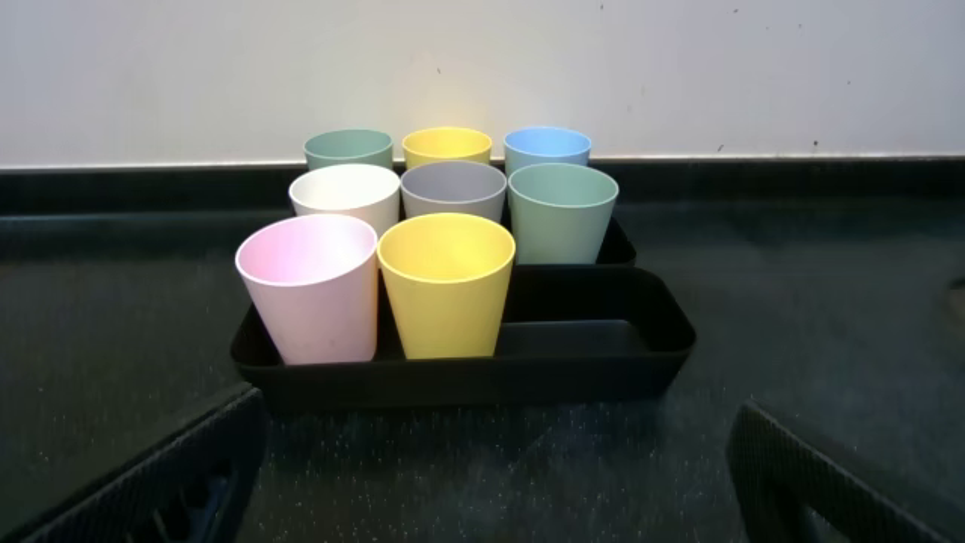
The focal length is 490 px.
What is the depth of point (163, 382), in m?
0.299
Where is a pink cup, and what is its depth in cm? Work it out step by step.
Pixel: (306, 261)
Edges: (306, 216), (306, 362)
Apparent size = 362 - 216 = 146 px
True size: about 8.4 cm
Depth = focal length * true size / apparent size = 490 * 8.4 / 146 = 28.2 cm
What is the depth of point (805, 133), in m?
0.491
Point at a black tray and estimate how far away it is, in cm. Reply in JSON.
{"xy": [597, 337], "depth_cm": 33.1}
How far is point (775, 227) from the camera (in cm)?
47.7
